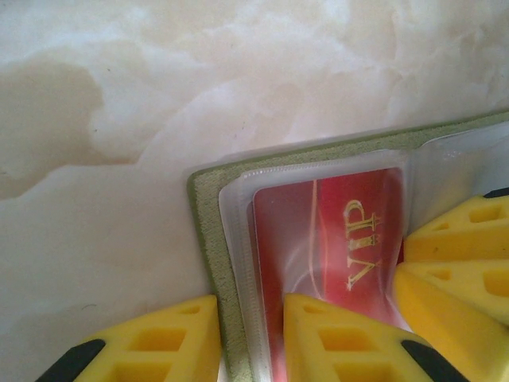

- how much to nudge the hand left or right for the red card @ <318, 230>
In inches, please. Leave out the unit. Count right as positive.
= +0.8
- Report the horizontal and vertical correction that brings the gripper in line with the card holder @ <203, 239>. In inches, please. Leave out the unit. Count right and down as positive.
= -0.5, -0.9
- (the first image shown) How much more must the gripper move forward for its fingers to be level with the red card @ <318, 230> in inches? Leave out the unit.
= 0.6
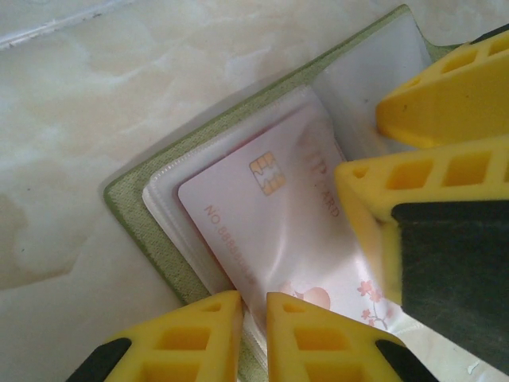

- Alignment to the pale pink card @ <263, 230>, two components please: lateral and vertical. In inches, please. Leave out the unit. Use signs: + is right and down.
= +0.1, -0.7
